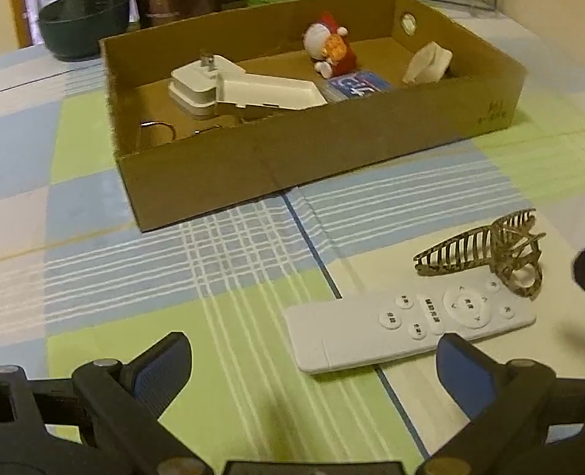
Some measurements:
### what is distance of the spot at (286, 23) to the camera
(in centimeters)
44.5 cm, roughly.

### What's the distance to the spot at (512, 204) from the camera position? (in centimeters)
Its depth is about 31.3 cm.

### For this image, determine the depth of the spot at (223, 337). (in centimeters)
24.5 cm.

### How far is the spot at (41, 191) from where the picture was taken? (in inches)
That's 12.8 in.

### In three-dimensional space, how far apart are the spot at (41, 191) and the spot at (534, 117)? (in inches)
Straight line: 18.0 in.

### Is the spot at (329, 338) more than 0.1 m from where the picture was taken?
yes

